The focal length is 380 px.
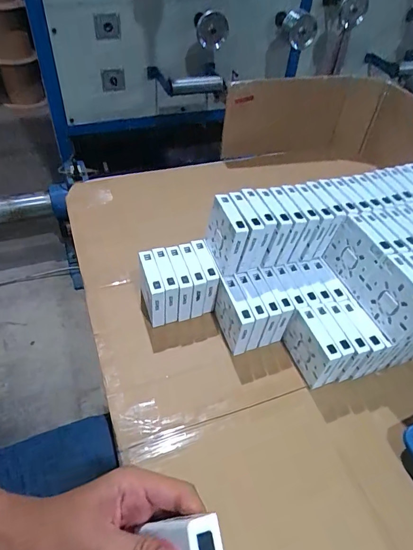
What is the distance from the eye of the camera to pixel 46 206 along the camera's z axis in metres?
1.519

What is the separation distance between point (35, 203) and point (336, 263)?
1299 millimetres

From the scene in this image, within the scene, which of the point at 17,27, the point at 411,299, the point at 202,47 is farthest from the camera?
the point at 17,27

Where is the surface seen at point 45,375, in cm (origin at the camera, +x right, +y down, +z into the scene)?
(-57.1, 35.7, 133.1)

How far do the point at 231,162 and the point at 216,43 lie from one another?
2.204 feet

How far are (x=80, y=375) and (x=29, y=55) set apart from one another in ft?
6.547

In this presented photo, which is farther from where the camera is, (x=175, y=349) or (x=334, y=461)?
(x=175, y=349)

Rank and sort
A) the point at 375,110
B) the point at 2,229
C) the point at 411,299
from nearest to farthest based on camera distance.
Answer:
the point at 411,299 < the point at 375,110 < the point at 2,229

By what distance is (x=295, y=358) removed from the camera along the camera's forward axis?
568 millimetres

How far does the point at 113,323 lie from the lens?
0.591 m

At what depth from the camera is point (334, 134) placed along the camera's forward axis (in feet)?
3.285

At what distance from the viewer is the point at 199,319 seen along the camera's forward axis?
60.8 cm

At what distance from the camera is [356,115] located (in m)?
0.951

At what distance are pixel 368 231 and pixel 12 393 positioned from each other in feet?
4.134

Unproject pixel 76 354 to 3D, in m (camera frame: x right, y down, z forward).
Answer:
(-0.475, 0.290, 1.373)

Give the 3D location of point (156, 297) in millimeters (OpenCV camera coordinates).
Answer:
(-73, 32, 540)

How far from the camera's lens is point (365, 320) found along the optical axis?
1.739ft

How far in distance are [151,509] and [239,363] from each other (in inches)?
12.38

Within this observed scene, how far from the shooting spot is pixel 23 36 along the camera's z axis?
2096mm

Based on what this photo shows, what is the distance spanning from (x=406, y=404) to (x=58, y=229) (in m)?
1.513

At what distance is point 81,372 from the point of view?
1333 millimetres

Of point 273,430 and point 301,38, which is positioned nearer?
point 273,430

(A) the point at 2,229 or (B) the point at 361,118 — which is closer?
(B) the point at 361,118
